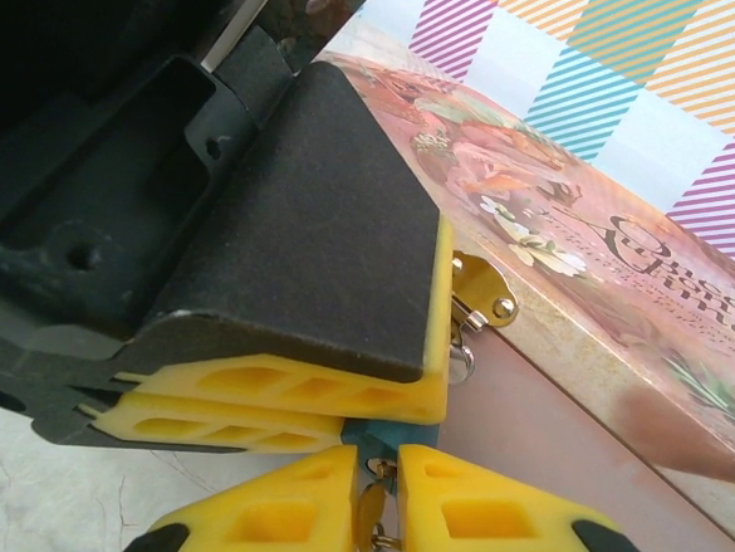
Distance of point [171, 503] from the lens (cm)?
16.5
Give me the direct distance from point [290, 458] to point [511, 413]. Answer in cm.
10.0
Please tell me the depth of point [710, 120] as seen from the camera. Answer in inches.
16.7
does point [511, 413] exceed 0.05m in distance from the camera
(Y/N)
Y
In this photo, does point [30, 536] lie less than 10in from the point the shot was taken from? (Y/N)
Y
